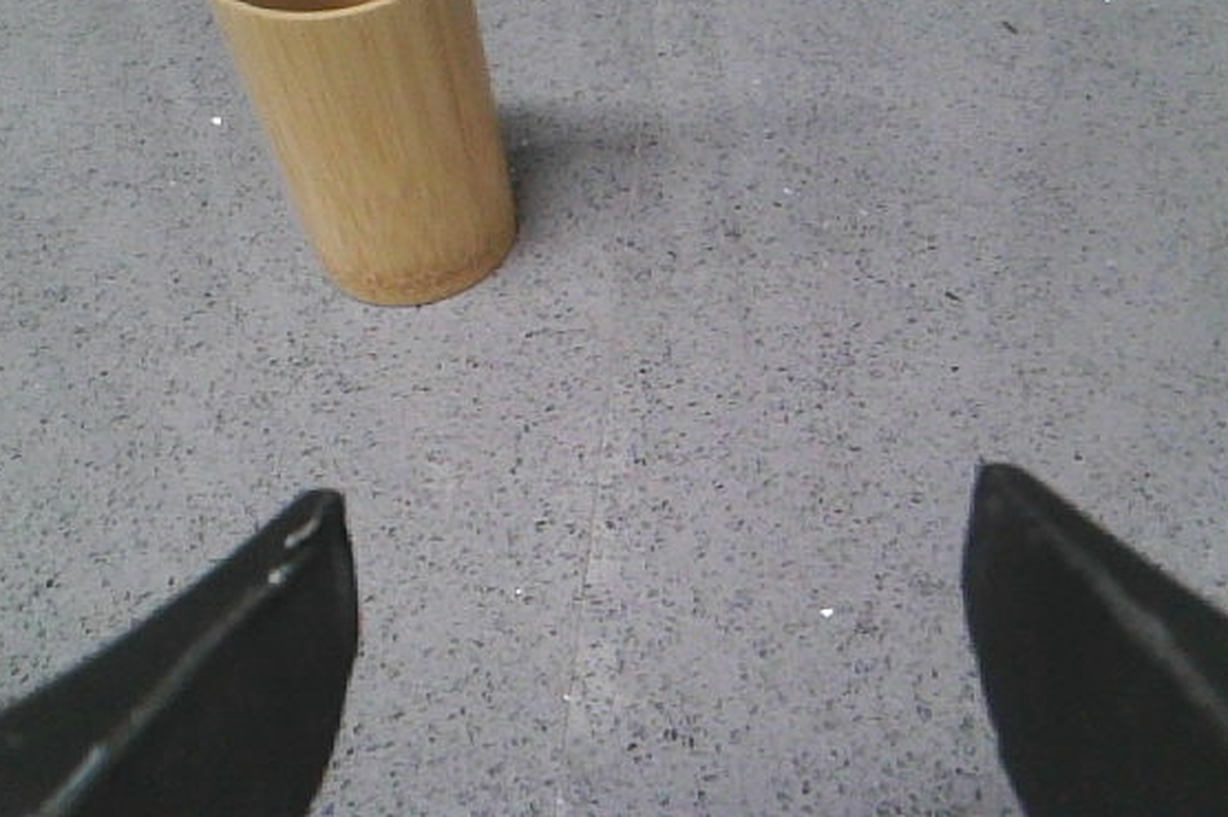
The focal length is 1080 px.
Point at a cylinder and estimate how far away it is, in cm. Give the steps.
Pixel: (372, 91)
Edges: (267, 133), (479, 45)
Size in pixels = √((479 - 267)² + (133 - 45)²) = 230 px
Physical size ≈ 7.3 cm
Depth = focal length · physical size / size in pixels = 1080 · 7.3 / 230 = 34.3 cm
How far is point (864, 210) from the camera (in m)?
0.432
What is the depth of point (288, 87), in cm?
32.9
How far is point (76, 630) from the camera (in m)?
0.324
